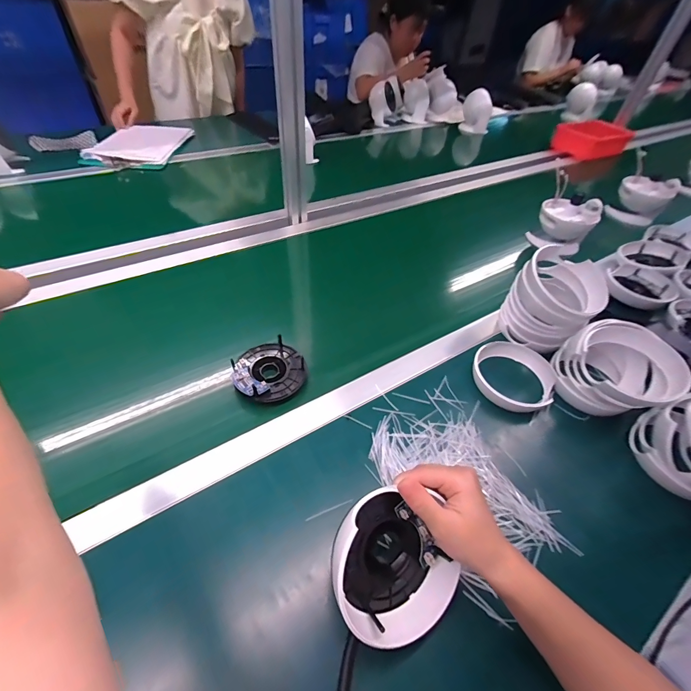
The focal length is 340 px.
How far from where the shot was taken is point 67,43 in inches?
71.24

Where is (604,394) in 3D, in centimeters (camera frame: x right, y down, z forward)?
(33.3, 6.3, 43.5)

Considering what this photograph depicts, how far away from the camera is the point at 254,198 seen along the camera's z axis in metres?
1.60

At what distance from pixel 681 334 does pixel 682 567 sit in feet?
1.31

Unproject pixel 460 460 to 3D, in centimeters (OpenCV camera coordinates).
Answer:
(14.2, 14.3, 41.8)

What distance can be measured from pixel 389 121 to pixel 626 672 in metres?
1.64

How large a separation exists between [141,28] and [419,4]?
3.697 feet

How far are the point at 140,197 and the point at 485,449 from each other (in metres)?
1.45

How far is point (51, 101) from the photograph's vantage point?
6.310 feet

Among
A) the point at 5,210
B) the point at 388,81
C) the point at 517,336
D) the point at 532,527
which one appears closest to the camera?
the point at 532,527

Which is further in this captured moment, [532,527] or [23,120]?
[23,120]

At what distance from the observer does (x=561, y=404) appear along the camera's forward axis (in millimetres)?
505

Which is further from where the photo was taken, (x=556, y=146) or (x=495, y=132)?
(x=495, y=132)

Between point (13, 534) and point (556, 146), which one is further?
point (556, 146)

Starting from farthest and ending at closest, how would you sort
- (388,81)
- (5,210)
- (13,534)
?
(388,81) > (5,210) > (13,534)

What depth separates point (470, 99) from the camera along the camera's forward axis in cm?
136.3

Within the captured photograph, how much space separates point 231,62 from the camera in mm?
1245

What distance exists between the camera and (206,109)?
1.26 m

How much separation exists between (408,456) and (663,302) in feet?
1.94

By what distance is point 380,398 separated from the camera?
1.573 ft

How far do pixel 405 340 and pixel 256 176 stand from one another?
1.10 meters

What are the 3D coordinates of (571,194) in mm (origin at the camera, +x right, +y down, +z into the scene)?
(499, -333, 742)

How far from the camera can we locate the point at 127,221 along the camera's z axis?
1.25 metres
